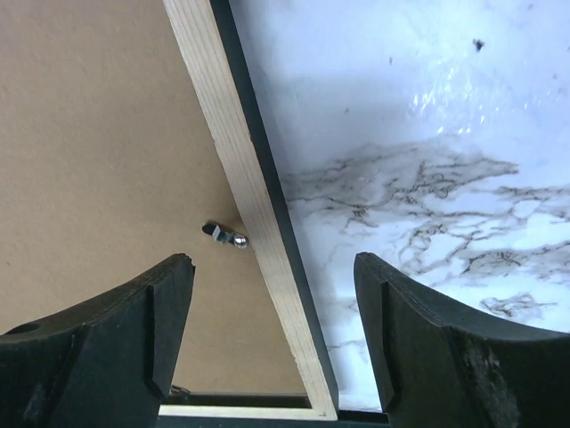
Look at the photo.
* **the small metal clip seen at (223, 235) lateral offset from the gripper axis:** 2.6cm left
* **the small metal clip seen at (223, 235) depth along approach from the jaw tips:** 2.4cm
